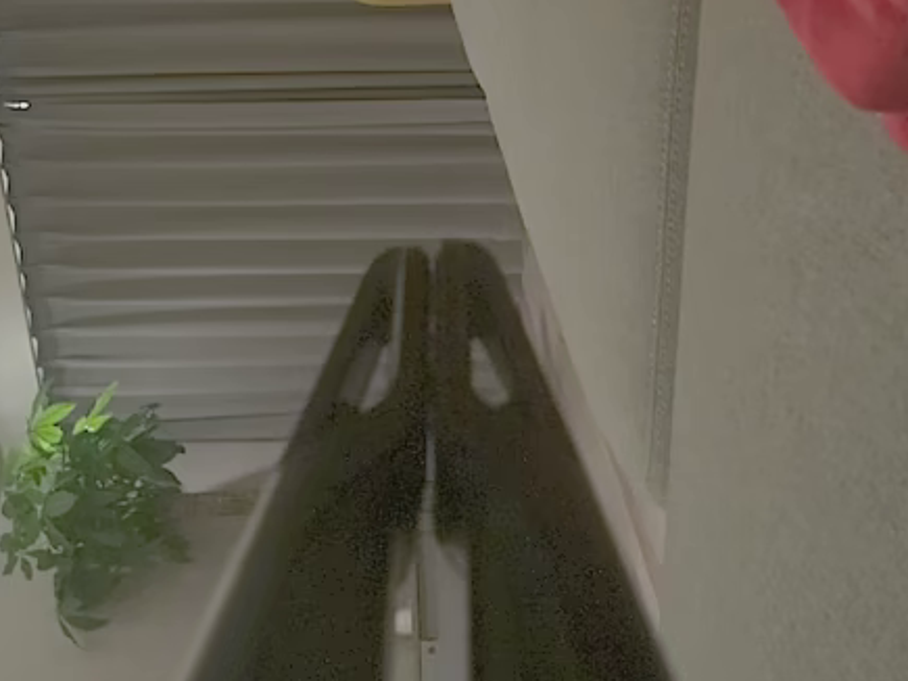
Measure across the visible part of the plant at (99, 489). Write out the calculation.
Real size ≈ 66.6 cm
Endpoints: (7, 562), (165, 439)
Apparent size = √((165 − 7)² + (562 − 439)²) = 200 px
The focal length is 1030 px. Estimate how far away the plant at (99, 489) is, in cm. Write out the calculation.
Depth = focal length × real size / apparent size = 1030 × 66.6 / 200 = 343.0 cm
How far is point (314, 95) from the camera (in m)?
4.007
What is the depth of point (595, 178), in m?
0.738
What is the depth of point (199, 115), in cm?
403.6
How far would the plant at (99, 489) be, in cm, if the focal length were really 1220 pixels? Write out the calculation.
Depth = focal length × real size / apparent size = 1220 × 66.6 / 200 = 406.3 cm
